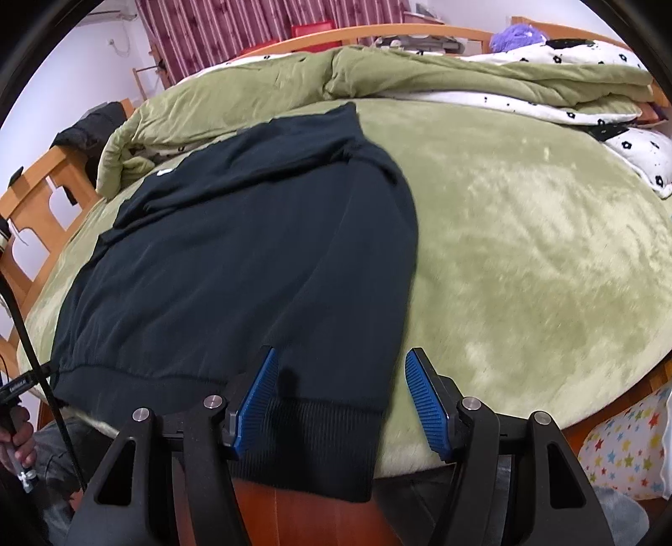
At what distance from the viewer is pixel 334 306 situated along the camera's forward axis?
0.15 metres

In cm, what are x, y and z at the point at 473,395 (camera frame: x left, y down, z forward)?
(-7.1, 5.9, 11.8)

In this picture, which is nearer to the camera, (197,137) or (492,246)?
(492,246)

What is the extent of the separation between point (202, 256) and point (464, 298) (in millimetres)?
226

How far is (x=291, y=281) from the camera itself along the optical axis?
6.92 inches

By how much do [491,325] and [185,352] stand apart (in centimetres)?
20.2

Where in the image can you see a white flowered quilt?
(587, 109)

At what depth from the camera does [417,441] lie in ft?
0.37

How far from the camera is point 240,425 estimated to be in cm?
6.7

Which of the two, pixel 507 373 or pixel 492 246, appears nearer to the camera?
pixel 507 373

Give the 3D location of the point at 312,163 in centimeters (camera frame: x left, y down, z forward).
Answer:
(3.5, -14.8, 28.6)

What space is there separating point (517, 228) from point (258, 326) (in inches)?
8.39

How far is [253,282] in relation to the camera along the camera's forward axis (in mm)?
185

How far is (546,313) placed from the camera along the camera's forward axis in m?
0.13

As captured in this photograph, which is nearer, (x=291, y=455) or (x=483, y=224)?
(x=291, y=455)

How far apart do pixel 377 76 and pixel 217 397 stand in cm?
67.3

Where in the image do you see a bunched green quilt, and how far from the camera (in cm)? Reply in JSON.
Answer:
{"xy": [420, 76], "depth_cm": 42.1}

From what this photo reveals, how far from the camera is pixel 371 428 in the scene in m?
0.11

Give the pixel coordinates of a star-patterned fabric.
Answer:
(621,444)

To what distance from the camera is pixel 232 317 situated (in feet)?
0.55
